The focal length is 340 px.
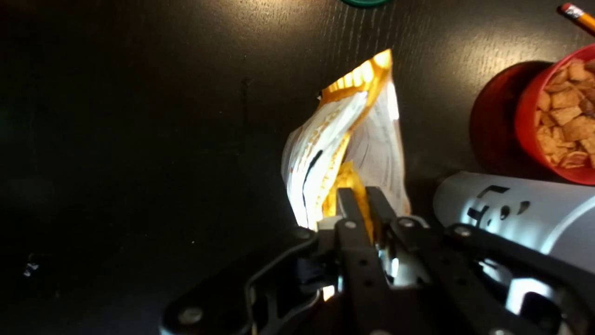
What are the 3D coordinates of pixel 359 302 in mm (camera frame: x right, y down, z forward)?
(14, 31, 79)

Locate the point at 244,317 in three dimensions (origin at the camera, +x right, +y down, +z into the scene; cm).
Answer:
(-1.4, 3.7, 8.6)

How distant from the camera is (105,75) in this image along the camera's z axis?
31.6cm

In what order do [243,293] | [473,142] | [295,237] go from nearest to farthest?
[243,293]
[295,237]
[473,142]

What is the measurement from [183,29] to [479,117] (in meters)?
0.292

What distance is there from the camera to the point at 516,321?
0.073 meters

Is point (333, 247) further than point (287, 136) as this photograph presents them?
No

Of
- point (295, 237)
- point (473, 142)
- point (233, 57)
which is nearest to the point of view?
point (295, 237)

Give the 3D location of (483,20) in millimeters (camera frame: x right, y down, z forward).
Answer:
(171, -139, 319)

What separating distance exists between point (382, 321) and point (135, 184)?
0.316 metres

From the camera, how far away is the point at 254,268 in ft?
0.332

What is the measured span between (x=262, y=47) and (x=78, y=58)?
16.9cm

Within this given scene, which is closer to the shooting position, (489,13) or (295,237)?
(295,237)

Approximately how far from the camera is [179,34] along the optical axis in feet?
1.024

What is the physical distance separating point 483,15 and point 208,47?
25.7 cm

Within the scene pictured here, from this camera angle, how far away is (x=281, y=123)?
32.7cm

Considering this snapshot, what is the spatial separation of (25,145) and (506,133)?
46.5 centimetres

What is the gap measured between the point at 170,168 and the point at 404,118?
0.763ft

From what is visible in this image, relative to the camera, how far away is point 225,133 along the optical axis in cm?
32.8

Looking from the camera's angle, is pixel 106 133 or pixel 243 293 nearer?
pixel 243 293

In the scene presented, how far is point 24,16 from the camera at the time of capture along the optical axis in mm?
306

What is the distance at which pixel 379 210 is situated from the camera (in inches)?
5.68

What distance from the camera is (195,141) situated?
0.328m
